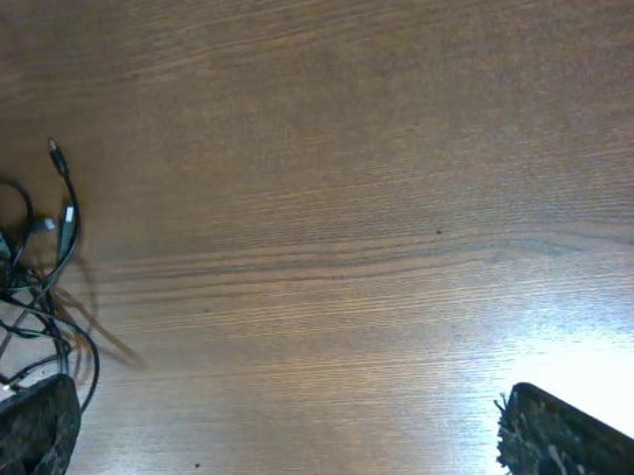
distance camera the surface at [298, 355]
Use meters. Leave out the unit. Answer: 0.354
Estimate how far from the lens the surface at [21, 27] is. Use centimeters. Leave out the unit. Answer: 33.5
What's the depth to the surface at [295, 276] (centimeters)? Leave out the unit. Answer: 34.4
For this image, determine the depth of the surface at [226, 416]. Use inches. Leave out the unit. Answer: 14.5
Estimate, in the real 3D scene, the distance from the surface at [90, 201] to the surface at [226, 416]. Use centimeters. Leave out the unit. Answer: 21.1
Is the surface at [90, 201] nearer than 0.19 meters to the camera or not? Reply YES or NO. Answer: NO
